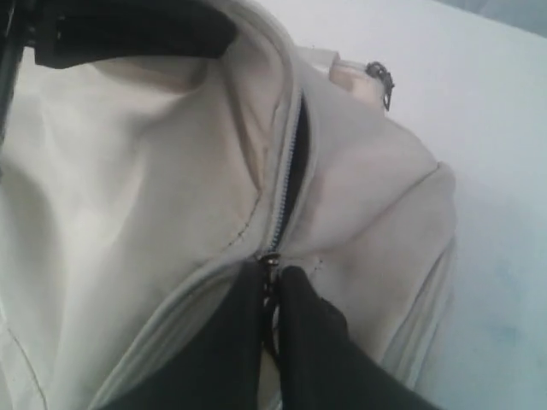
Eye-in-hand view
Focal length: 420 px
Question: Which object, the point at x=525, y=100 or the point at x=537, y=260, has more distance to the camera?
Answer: point at x=525, y=100

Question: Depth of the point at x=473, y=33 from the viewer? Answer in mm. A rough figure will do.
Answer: 477

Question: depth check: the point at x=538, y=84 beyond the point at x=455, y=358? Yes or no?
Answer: Yes.

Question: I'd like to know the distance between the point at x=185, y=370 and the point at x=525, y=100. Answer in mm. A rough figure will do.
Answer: 476

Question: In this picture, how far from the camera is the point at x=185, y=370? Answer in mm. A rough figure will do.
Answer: 68

